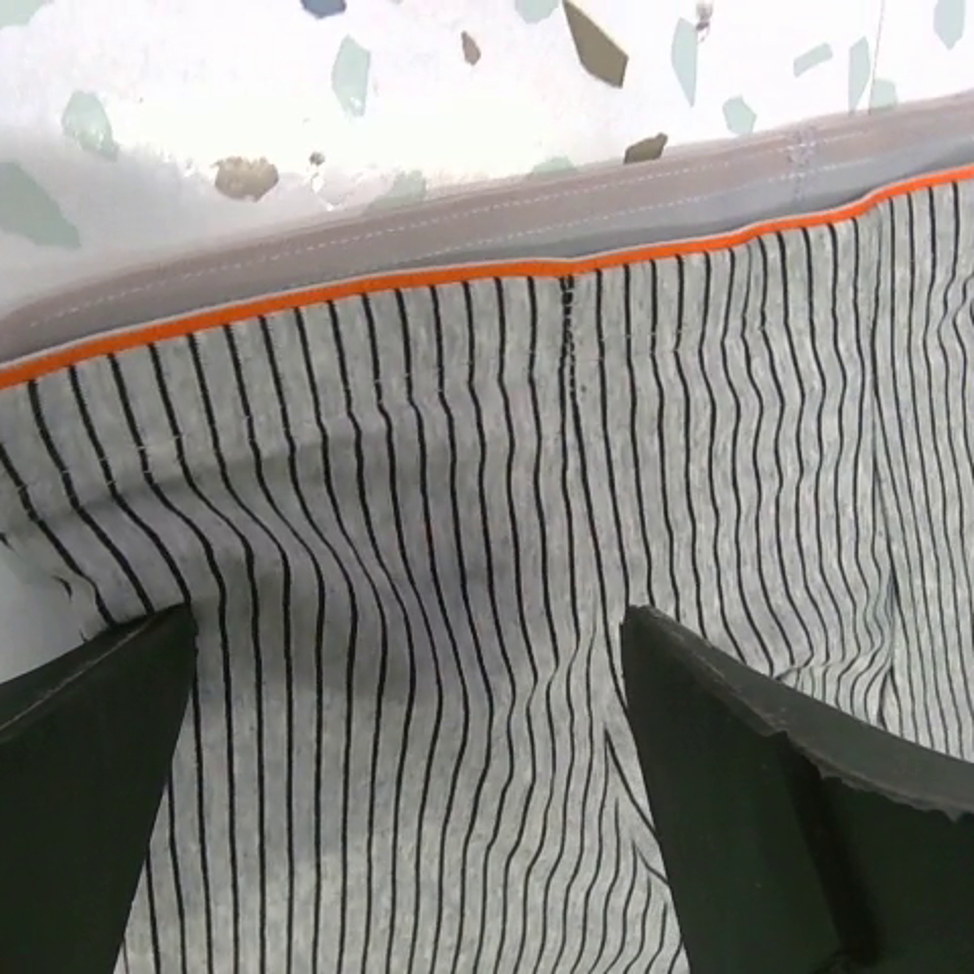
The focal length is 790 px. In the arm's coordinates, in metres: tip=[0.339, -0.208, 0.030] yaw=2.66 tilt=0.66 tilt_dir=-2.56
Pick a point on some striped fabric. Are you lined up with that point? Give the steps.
Striped fabric: at (457, 447)
Going straight down, the gripper lands at: (385, 598)
Offset right in the picture ≈ 0.015 m
Offset up in the picture ≈ 0.030 m
Picture right, in the arm's axes = (cos(yaw), sin(yaw)) = (cos(2.66), sin(2.66)) = (-0.886, 0.463)
Picture up, in the arm's axes = (-sin(yaw), cos(yaw)) = (-0.463, -0.886)
Move = offset right × picture right + offset up × picture up = 0.015 × (-0.886, 0.463) + 0.030 × (-0.463, -0.886) = (-0.027, -0.020) m
Target = tip + move = (0.339, -0.208) + (-0.027, -0.020) = (0.312, -0.228) m
Length of the move = √((-0.027)² + (-0.020)²) = 0.034 m
Lined up (within 0.02 m)? 0.034 ≥ 0.02, so no
